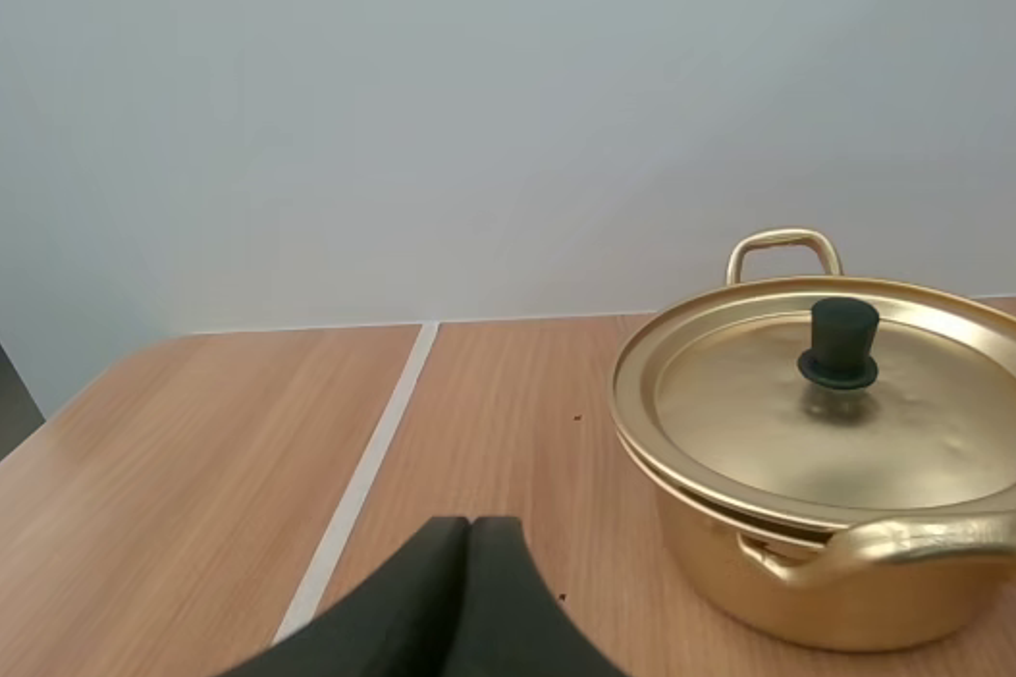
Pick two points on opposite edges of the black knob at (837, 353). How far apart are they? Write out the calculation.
Actual span ≈ 3.2 cm
Endpoints: (836, 388), (840, 298)
Span in pixels = sqrt((840 - 836)^2 + (388 - 298)^2) = 90 px
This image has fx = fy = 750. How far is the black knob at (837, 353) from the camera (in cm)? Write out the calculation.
Distance = focal length * actual span / span in pixels = 750 * 3.2 / 90 = 26.7 cm
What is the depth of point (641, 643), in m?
0.27
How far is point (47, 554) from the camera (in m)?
0.34
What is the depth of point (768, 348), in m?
0.30
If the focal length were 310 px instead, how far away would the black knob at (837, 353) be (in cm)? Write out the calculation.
Distance = focal length * actual span / span in pixels = 310 * 3.2 / 90 = 11.0 cm
